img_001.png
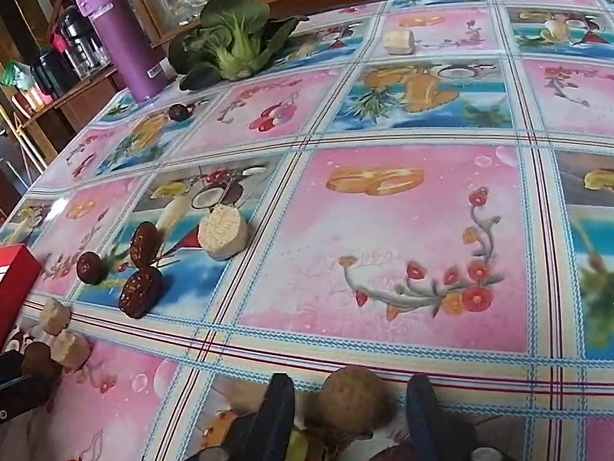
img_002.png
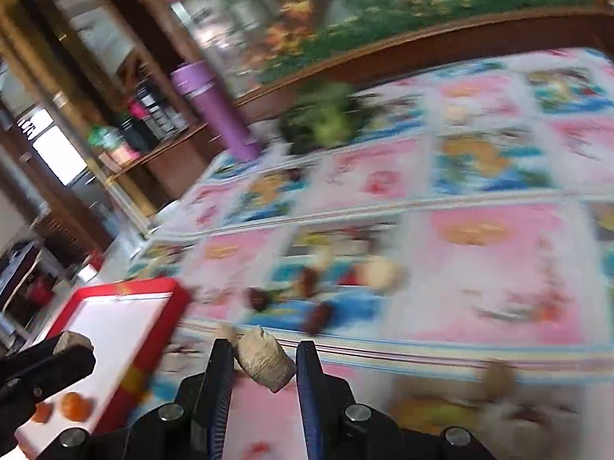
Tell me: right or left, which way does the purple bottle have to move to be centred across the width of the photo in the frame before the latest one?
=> Right
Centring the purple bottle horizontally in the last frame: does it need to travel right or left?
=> Right
